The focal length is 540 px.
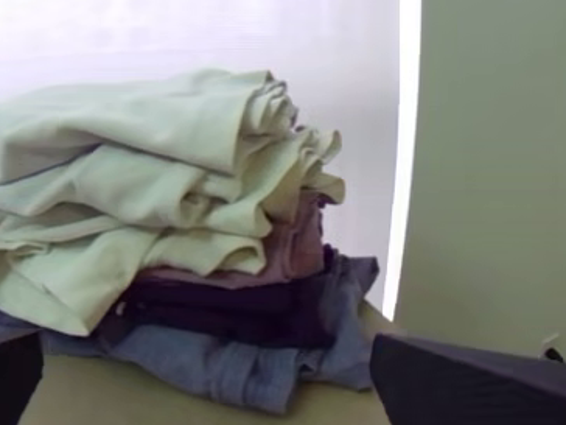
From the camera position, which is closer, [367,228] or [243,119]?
[243,119]

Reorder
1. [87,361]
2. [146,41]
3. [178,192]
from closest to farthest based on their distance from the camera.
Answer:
[178,192], [87,361], [146,41]

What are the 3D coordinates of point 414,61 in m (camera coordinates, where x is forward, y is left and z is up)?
(0.732, -0.193, 0.214)

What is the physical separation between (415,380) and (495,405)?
23 millimetres

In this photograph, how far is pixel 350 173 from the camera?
766 mm

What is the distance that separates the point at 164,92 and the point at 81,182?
0.08 meters

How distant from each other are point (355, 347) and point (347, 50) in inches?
19.40

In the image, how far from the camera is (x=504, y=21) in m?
0.70

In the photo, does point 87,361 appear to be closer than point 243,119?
No

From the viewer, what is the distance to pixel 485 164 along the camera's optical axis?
2.528ft

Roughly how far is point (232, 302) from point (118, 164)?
0.10 metres

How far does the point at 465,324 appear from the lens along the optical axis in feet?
2.88

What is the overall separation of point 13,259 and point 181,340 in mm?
133

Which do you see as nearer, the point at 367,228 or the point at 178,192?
the point at 178,192

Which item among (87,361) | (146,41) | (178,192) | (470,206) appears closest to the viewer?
(178,192)

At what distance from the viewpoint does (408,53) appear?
740 millimetres

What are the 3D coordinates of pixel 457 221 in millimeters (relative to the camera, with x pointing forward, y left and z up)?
(796, -271, -14)

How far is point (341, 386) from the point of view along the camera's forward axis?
31.2 cm

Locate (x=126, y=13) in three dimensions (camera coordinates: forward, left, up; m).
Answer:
(0.564, 0.174, 0.230)

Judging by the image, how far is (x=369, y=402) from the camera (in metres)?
0.30

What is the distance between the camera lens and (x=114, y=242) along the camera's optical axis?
30.7 centimetres

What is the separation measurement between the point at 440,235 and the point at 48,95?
606 millimetres

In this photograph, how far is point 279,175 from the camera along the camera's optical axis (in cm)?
29.8
